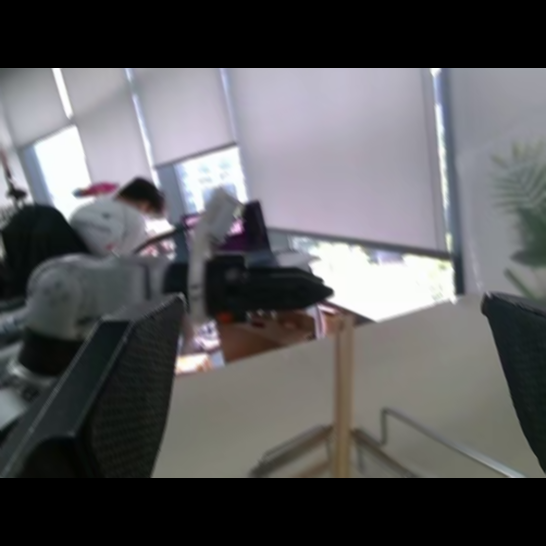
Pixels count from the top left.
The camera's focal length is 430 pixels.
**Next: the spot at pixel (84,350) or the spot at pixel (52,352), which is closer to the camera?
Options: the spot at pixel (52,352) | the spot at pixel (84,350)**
the spot at pixel (84,350)

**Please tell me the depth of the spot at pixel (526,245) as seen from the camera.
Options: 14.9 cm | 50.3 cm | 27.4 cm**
50.3 cm

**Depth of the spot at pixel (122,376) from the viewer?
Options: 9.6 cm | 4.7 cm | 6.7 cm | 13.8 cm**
6.7 cm

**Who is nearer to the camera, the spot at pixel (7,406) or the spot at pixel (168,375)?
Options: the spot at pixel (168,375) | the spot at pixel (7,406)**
the spot at pixel (168,375)

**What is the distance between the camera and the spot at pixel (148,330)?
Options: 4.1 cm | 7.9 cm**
7.9 cm

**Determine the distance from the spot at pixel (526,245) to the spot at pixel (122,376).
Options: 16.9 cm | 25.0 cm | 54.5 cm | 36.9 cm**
54.5 cm

